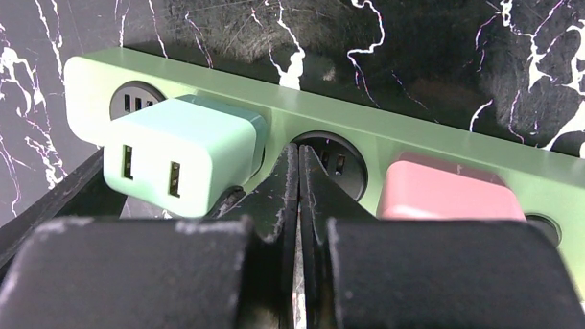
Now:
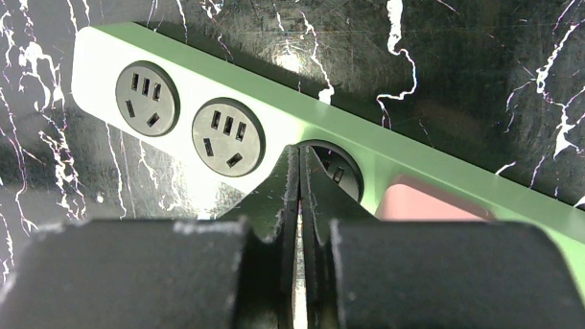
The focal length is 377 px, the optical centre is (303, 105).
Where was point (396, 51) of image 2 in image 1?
[360, 3]
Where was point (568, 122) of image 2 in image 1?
[538, 51]
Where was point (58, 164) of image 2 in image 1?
[47, 168]
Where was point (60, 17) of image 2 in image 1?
[30, 18]
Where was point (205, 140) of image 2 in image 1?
hidden
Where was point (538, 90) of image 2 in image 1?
[505, 23]
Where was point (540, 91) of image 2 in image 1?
[507, 24]
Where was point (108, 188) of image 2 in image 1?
hidden
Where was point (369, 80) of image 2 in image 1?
[337, 37]
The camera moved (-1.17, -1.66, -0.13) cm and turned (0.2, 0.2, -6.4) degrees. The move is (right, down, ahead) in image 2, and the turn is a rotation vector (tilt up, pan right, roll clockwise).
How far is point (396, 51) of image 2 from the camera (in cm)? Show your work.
Match in image 1: (360, 3)
Lens distortion: small
Corrected for the turn = (360, 3) rotated by (-0.2, -0.2, 6.4) degrees = (370, 11)
Disparity in y = 11 - 51 = -40 px
Pixels from centre = 11 - 105 = -94 px
Depth = (focal length * move down - pixels from centre * move ahead) / disparity = (377 * (-1.66) - (-94) * (-0.13)) / (-40) = (-625.82 - 12.22) / (-40) = -638.04 / (-40) = 16.0 cm
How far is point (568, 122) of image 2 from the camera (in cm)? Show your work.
Match in image 1: (538, 51)
Lens distortion: small
Corrected for the turn = (538, 51) rotated by (-0.2, -0.2, 6.4) degrees = (541, 79)
Disparity in y = 79 - 122 = -43 px
Pixels from centre = 79 - 105 = -26 px
Depth = (focal length * move down - pixels from centre * move ahead) / disparity = (377 * (-1.66) - (-26) * (-0.13)) / (-43) = (-625.82 - 3.38) / (-43) = -629.2 / (-43) = 14.6 cm
